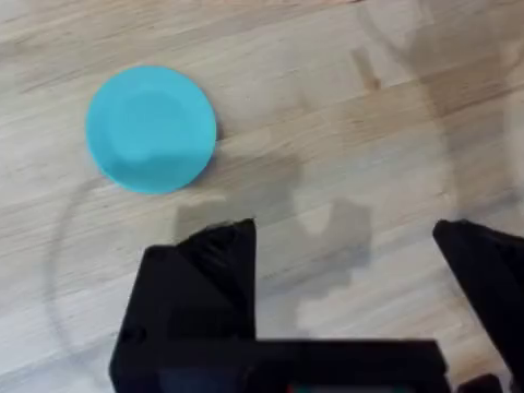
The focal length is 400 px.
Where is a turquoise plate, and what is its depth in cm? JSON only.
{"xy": [151, 129], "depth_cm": 36.3}
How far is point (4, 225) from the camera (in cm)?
35.0
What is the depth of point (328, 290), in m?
0.39
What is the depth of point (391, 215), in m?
0.40
